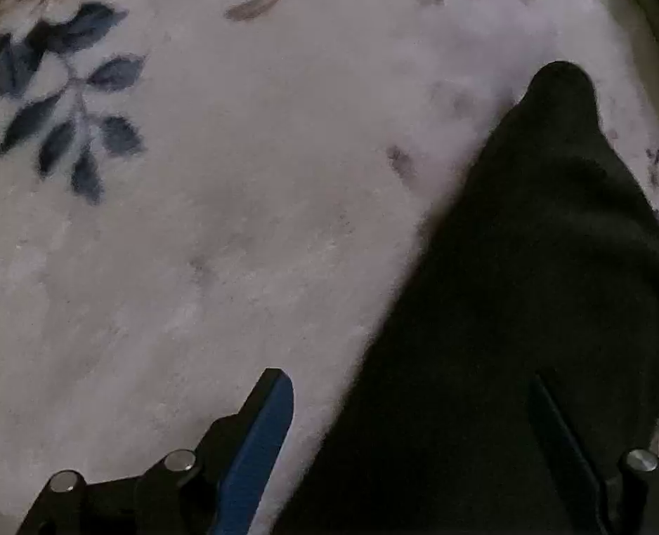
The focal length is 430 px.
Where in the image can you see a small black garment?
(516, 345)

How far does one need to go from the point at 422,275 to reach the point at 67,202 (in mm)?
136

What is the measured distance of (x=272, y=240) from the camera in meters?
0.149

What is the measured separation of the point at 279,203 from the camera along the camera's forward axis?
0.149m

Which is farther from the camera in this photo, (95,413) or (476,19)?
(476,19)

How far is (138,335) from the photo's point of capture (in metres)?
0.131

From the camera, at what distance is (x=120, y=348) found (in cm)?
12.8

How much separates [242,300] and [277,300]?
0.012 meters

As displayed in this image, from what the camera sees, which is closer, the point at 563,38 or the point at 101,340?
the point at 101,340

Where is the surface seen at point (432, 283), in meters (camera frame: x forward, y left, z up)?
(0.170, -0.041, -0.006)

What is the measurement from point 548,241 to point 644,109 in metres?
0.234

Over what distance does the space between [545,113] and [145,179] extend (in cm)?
17.6

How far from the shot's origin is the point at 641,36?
281 millimetres

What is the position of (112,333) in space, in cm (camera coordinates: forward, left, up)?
(12.7, 7.1, -2.1)

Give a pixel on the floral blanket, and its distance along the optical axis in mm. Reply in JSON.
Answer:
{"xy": [193, 220], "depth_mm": 137}

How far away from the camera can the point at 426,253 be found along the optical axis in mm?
177

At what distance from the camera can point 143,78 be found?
12.7 cm

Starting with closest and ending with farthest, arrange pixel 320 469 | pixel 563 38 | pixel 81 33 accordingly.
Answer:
1. pixel 81 33
2. pixel 320 469
3. pixel 563 38

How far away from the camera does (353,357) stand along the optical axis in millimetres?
165
